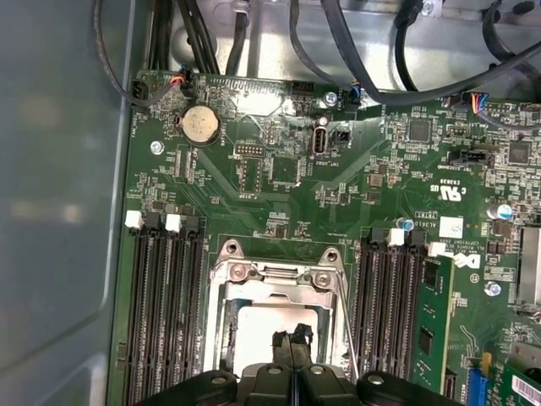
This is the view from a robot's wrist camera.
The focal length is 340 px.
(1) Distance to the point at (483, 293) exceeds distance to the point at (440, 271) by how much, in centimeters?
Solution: 2.5 cm, approximately.
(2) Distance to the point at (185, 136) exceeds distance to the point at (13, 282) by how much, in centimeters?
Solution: 7.2 cm, approximately.
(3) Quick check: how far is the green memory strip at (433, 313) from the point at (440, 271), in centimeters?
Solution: About 2.2 cm.
